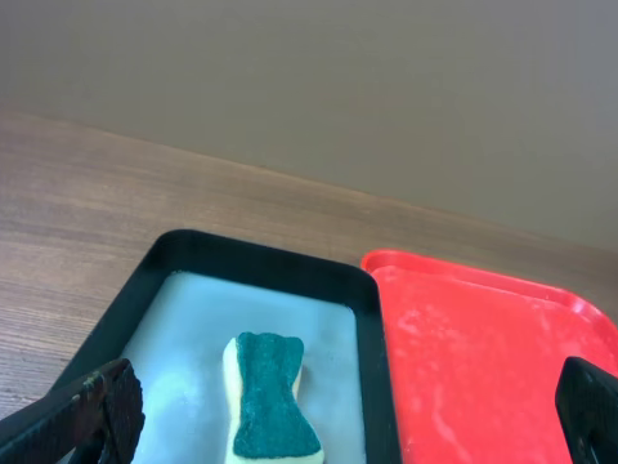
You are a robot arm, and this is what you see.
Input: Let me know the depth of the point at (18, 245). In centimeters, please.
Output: 36.8
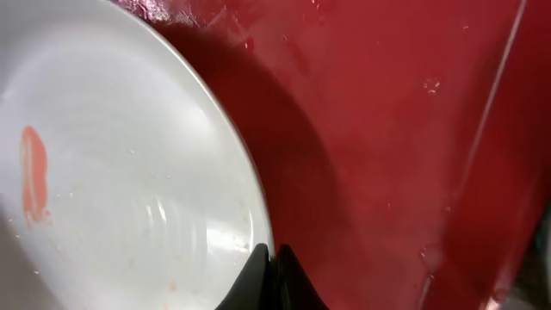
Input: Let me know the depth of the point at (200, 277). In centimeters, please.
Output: 12.2
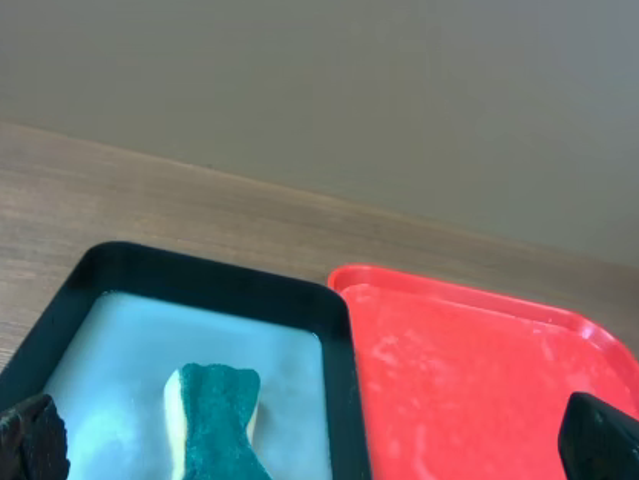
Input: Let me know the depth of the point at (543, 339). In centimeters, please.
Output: 47.7
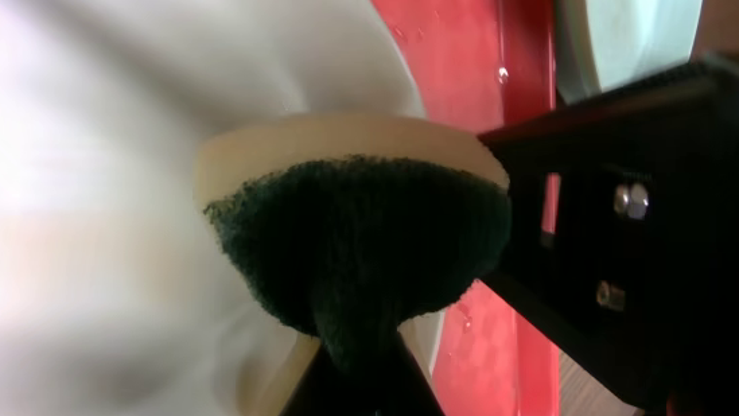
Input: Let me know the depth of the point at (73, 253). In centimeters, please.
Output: 8.5
